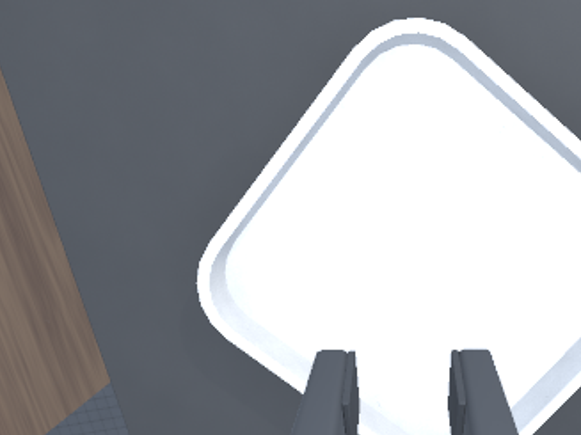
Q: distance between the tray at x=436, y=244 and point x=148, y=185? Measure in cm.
12 cm.

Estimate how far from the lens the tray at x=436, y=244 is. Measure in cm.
18 cm.

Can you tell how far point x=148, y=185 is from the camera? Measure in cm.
21 cm.

